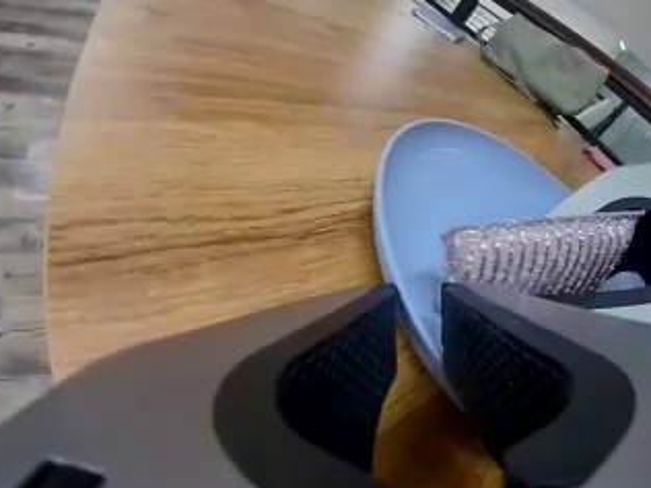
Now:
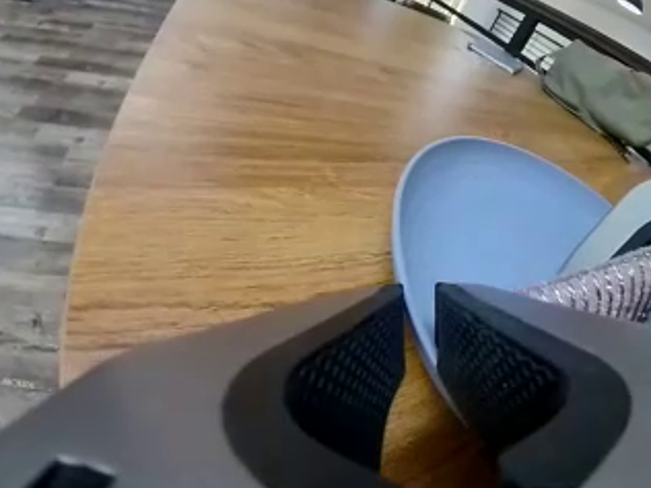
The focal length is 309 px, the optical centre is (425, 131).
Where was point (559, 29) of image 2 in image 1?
[502, 3]
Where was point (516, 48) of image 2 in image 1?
[459, 18]
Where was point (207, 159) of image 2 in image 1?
[171, 96]
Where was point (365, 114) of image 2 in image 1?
[316, 65]
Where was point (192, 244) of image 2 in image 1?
[164, 168]
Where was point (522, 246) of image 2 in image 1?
[459, 183]
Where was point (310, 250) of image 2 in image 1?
[272, 175]
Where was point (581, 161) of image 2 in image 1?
[515, 123]
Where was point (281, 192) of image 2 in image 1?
[243, 126]
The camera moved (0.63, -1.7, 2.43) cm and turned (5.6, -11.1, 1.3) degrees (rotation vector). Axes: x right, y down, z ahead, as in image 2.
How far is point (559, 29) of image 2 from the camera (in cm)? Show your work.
Match in image 1: (502, 3)
Lens distortion: too large to triangulate
Depth ≈ 111.1 cm
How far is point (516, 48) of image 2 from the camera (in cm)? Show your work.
Match in image 1: (459, 18)
Lens distortion: small
Without the rotation = (459, 18) rotated by (-5.6, 11.1, -1.3) degrees = (517, 46)
Shift in y = 46 - 48 = -2 px, too small to triangulate
Depth ≈ 128.1 cm
